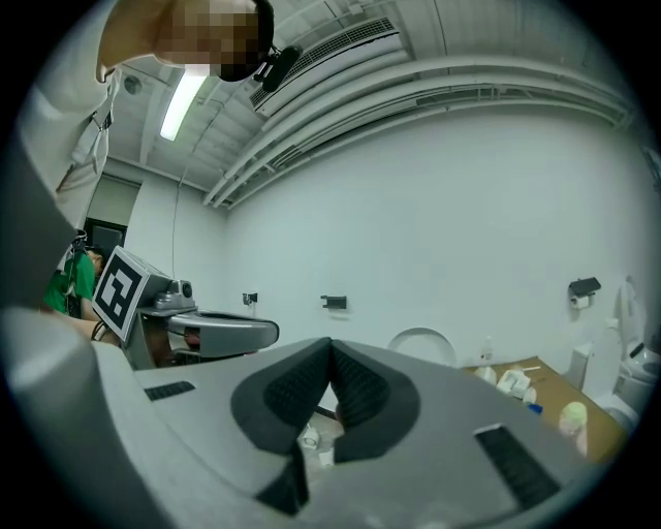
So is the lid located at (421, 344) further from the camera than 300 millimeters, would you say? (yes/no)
Yes

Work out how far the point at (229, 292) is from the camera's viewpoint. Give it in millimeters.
I'd estimate 2053 millimeters.

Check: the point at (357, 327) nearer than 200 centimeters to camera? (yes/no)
Yes

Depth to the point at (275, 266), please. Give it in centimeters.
Estimated at 156.3 centimeters.

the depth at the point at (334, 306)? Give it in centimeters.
Estimated at 108.9 centimeters.

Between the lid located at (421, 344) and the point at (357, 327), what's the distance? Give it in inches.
Somewhere around 19.4 inches.

